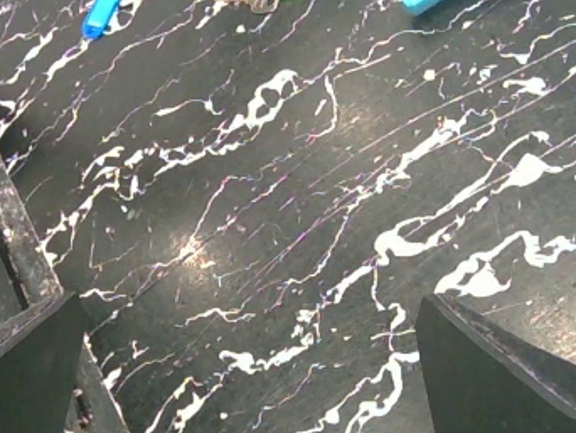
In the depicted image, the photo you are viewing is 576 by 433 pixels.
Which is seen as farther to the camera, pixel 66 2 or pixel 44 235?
pixel 66 2

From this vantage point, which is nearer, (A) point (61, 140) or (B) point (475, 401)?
(B) point (475, 401)

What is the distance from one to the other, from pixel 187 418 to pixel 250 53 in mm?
231

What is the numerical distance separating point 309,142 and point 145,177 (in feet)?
0.368

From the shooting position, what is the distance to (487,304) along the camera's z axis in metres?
0.320

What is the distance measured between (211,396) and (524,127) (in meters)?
0.217

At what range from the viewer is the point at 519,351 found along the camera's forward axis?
108 millimetres

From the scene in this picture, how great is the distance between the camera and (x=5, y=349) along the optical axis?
10.4 centimetres

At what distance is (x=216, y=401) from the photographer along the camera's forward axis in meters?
0.352

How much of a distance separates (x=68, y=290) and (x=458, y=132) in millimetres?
256

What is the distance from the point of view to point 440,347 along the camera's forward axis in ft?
0.440

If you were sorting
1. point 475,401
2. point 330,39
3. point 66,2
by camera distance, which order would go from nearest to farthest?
point 475,401 < point 330,39 < point 66,2

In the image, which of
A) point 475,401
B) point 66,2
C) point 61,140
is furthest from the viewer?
point 66,2

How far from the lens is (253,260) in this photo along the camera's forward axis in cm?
37.4

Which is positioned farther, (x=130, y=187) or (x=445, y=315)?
(x=130, y=187)

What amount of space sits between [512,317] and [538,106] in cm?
11.1

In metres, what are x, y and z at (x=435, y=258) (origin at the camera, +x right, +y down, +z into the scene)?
(0.074, 0.021, 0.337)

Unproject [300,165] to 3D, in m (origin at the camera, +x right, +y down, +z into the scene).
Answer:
(0.007, -0.029, 0.385)

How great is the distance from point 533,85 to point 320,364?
0.599 feet

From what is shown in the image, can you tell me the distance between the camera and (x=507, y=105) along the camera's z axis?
35.3cm

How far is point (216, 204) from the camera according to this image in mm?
398

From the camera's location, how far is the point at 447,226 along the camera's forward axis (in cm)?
34.1

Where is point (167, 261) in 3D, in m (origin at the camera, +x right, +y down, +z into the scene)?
(-0.073, 0.027, 0.396)
